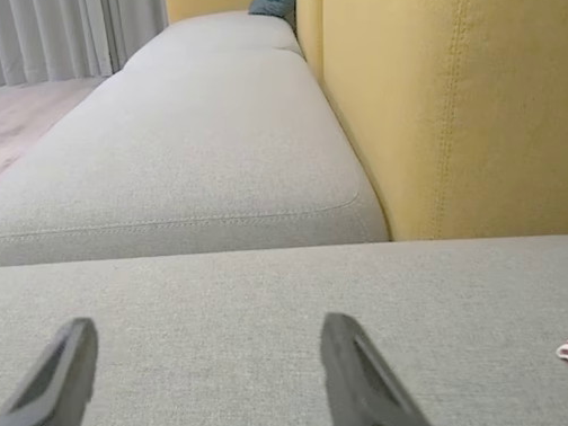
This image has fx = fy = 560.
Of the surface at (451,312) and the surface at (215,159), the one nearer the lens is the surface at (451,312).
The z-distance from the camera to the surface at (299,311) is 37.1 cm.
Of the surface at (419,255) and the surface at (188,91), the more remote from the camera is the surface at (188,91).
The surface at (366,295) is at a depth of 39.1 cm.
